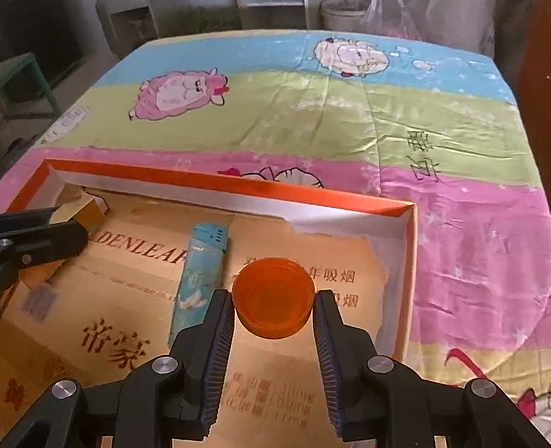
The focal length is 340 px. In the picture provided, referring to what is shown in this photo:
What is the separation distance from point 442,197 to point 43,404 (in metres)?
0.242

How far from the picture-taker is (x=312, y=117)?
11.25 inches

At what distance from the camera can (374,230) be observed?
7.59 inches

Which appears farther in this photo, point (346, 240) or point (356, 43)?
point (356, 43)

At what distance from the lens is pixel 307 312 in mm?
116

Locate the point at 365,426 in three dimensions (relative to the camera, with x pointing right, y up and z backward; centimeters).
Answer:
(2.0, -4.5, -6.4)

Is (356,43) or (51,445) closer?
(51,445)

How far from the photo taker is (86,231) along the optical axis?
0.520 ft

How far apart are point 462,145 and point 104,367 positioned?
30.6 cm

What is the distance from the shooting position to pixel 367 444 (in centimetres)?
12.7

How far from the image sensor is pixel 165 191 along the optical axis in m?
0.233

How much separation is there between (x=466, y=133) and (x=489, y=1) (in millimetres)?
1040

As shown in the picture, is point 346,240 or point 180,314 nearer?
point 180,314

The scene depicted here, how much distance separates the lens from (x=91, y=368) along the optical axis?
0.164 m

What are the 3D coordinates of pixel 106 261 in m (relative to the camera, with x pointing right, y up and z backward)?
(-0.115, -0.026, -0.212)

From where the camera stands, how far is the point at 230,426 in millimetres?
144

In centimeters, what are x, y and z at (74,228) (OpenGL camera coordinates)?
(-10.1, -0.3, -15.0)

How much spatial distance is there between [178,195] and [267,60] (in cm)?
22.5

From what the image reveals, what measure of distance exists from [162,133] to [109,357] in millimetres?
210

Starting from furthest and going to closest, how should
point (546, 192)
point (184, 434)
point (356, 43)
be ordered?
point (546, 192) → point (356, 43) → point (184, 434)

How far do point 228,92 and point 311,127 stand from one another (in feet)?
0.360

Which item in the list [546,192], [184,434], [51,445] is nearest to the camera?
[51,445]

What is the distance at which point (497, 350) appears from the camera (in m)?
0.151
